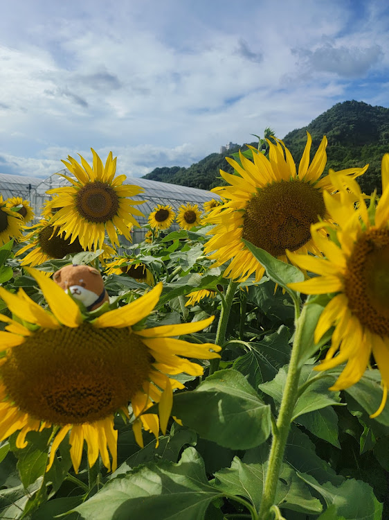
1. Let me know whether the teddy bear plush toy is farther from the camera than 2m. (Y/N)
N
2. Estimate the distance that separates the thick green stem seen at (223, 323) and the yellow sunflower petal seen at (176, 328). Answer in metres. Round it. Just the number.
0.44
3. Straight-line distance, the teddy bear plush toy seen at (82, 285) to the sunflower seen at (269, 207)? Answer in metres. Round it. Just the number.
0.46
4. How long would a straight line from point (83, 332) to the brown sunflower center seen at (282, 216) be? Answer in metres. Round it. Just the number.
0.50
